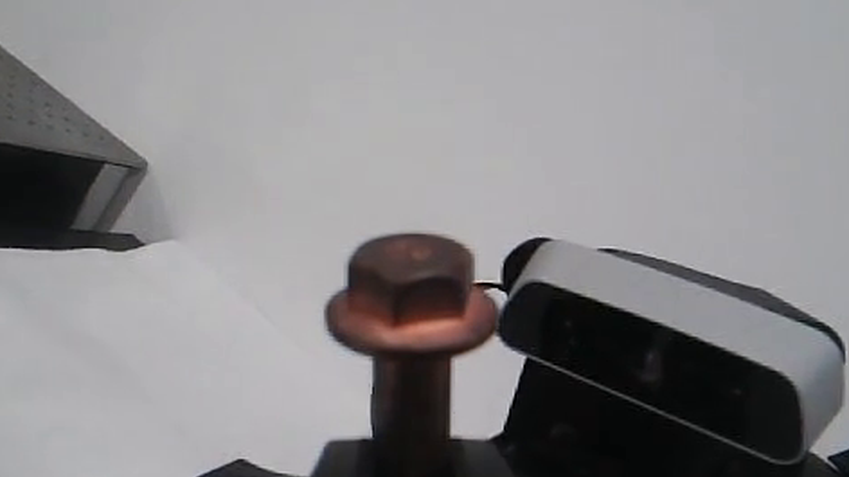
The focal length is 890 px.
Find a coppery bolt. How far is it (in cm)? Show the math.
Location: (407, 278)
Endpoints: (348, 279), (472, 279)
Apparent size = 472 − 348 = 124 px
Real size ≈ 1.4 cm
Depth = focal length × real size ÷ apparent size = 890 × 1.4 ÷ 124 = 10.0 cm
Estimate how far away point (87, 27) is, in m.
0.85
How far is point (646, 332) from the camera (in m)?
0.20
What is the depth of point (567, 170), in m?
0.73
